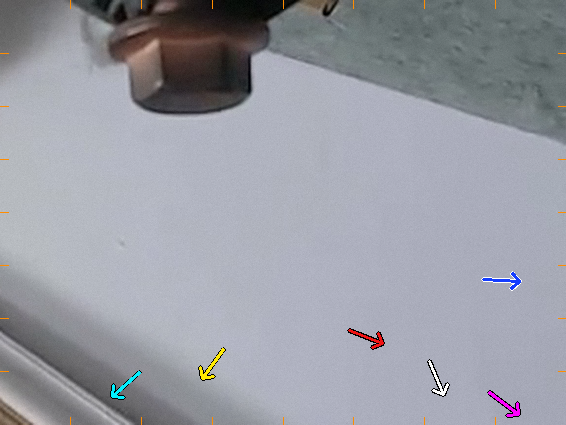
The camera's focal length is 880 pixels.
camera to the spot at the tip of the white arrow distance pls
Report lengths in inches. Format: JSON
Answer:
{"answer_in": 17.4}
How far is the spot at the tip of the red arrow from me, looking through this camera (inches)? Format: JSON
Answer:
{"answer_in": 18.1}
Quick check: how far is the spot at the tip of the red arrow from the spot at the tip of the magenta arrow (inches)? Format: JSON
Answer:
{"answer_in": 2.7}
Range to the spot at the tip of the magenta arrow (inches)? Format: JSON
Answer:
{"answer_in": 16.9}
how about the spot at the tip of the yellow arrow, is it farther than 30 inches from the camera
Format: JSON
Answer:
{"answer": false}
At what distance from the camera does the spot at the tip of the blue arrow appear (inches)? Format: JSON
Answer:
{"answer_in": 17.9}
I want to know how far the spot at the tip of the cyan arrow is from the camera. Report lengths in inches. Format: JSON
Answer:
{"answer_in": 19.3}
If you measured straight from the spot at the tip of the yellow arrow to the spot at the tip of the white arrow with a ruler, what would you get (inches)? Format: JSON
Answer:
{"answer_in": 4.9}
